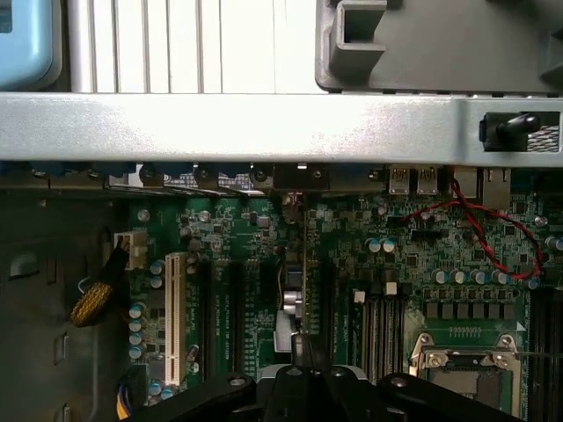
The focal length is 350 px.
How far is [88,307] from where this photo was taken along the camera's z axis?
170 millimetres

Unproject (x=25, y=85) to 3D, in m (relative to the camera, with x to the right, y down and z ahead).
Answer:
(-0.164, -0.083, 0.220)

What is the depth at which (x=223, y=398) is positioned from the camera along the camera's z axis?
0.092 metres

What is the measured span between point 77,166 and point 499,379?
0.923 feet

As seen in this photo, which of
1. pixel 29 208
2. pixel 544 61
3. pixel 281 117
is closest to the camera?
pixel 281 117

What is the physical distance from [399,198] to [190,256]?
146 mm

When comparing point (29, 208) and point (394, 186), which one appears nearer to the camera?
point (29, 208)

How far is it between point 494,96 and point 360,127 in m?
0.224

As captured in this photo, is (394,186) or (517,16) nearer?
(394,186)

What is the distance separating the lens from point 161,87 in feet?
0.825

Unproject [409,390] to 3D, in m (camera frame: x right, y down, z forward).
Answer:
(0.036, 0.049, 0.095)

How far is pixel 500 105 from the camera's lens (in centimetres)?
8.5

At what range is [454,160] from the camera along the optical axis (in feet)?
0.278

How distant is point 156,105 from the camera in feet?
0.274

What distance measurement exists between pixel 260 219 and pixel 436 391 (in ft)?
0.523

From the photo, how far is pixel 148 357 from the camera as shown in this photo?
23.8 centimetres

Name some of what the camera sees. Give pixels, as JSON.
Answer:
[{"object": "red wire", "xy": [493, 238]}]

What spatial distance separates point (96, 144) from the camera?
85 millimetres
